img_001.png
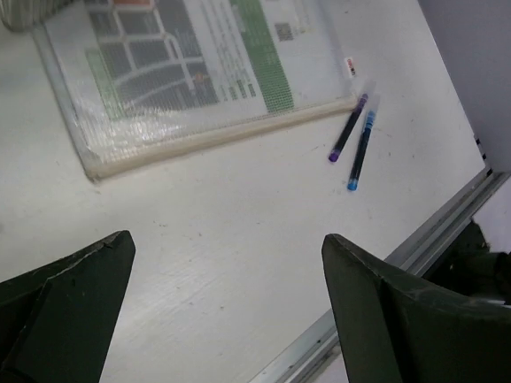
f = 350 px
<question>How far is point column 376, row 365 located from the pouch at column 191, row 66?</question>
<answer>Roughly 0.296 m in a straight line.</answer>
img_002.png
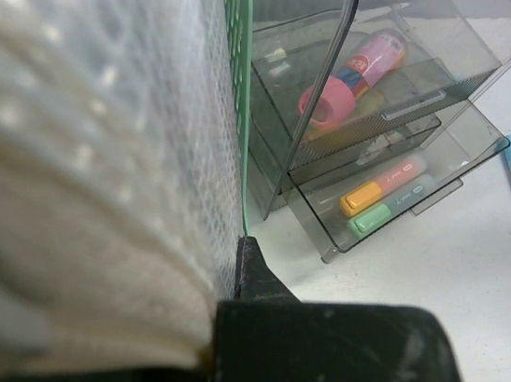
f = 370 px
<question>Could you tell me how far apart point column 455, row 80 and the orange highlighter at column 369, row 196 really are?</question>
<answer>approx 0.135 m</answer>
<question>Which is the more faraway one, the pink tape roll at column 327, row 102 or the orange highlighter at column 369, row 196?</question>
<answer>Probably the orange highlighter.</answer>
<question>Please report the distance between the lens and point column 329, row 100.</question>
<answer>0.329 m.</answer>
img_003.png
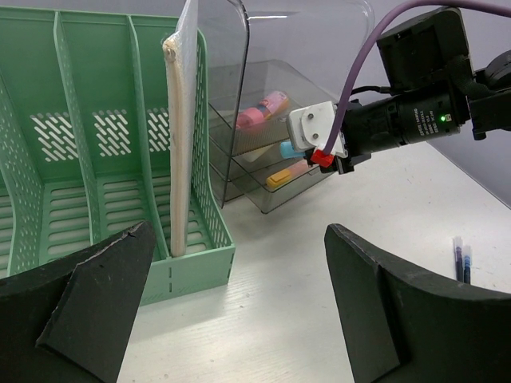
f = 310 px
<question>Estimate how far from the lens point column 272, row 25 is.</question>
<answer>Depth: 0.381 m.</answer>
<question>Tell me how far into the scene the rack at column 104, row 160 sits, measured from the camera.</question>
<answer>0.528 m.</answer>
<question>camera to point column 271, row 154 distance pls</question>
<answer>About 0.553 m from the camera.</answer>
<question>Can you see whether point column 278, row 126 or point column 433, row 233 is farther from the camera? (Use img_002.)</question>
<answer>Point column 433, row 233.</answer>
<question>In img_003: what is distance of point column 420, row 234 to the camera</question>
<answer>I'd estimate 0.587 m.</answer>
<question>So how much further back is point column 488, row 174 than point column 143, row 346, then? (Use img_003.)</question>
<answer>Something like 0.415 m.</answer>
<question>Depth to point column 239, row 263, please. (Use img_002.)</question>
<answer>Its depth is about 0.110 m.</answer>
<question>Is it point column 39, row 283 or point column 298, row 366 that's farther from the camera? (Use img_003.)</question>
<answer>The more distant is point column 298, row 366.</answer>
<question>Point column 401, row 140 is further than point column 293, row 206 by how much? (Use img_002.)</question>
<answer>About 0.067 m.</answer>
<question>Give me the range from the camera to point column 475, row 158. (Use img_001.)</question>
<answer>Estimated at 0.593 m.</answer>
